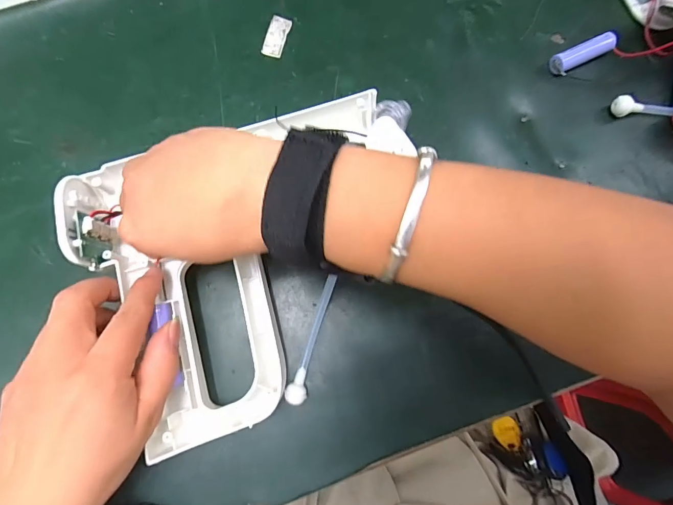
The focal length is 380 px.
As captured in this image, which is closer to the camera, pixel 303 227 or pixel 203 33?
pixel 303 227

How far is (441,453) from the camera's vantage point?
0.364 meters

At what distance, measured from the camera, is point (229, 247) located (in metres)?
0.179

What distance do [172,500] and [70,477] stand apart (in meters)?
0.081

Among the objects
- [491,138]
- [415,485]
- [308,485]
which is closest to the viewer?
[308,485]

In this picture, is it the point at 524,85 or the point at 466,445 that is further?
the point at 466,445

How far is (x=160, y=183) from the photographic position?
179 millimetres

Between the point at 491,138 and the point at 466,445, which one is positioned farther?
the point at 466,445

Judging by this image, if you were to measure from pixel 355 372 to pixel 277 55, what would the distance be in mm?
245

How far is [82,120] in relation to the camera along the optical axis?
288mm

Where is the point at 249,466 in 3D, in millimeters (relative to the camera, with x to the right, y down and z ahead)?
(-55, 136, 239)

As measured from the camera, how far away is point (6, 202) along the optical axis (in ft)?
0.900

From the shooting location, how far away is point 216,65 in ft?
0.963

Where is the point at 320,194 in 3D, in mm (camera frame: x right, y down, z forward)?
(-7, -23, 153)

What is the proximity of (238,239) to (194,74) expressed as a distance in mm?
189

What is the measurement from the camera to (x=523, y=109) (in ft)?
0.943

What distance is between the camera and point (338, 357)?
0.253 metres

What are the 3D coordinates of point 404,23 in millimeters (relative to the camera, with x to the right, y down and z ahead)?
(54, -182, 300)

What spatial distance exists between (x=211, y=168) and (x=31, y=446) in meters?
0.154

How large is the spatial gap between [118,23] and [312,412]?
0.331 metres

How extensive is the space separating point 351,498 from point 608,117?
381 mm

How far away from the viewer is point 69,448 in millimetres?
174

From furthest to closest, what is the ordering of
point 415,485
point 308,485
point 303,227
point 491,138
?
point 415,485, point 491,138, point 308,485, point 303,227
